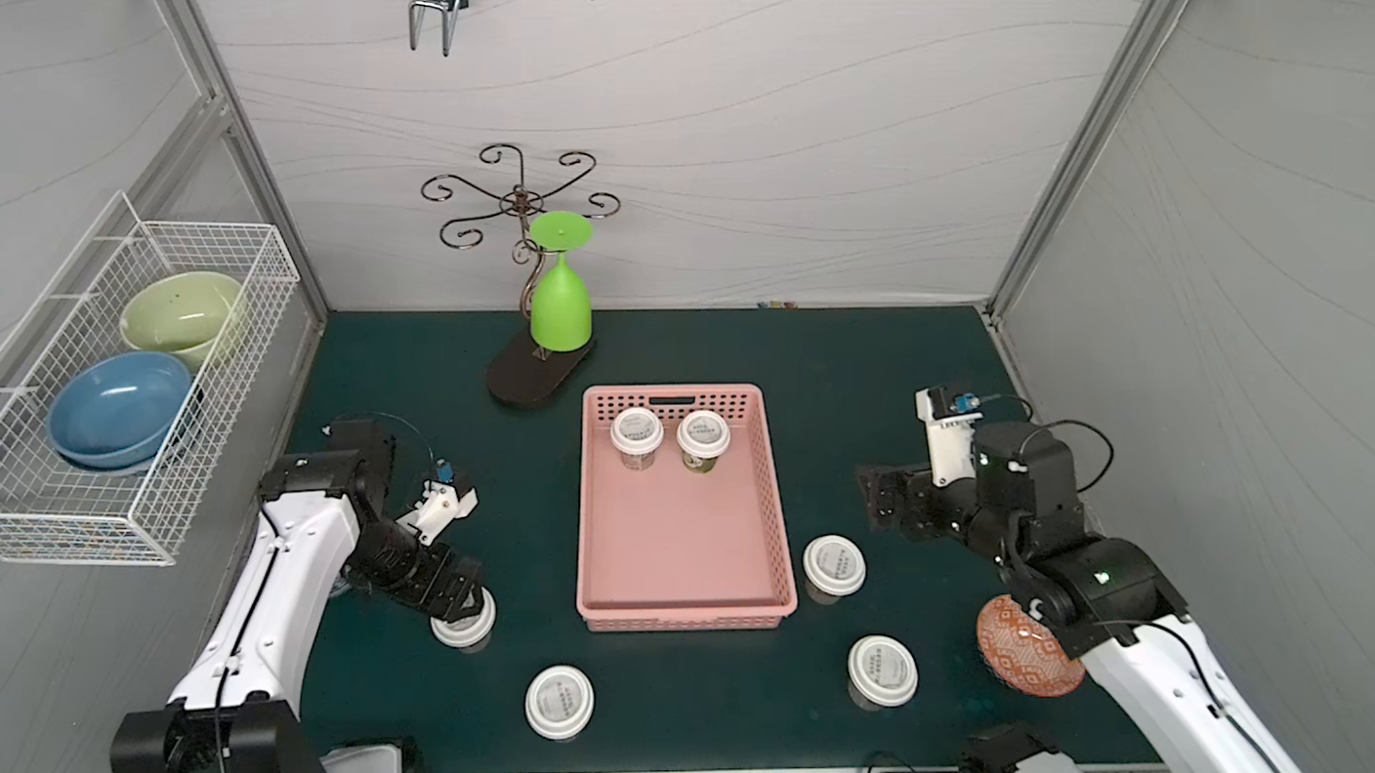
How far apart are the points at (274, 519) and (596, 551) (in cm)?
48.3
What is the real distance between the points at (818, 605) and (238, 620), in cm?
67.0
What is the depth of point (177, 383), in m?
0.655
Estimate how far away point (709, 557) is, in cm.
93.7
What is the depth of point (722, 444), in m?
0.974
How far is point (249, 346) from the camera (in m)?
0.725
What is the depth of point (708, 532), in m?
0.958
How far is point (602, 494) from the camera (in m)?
0.997
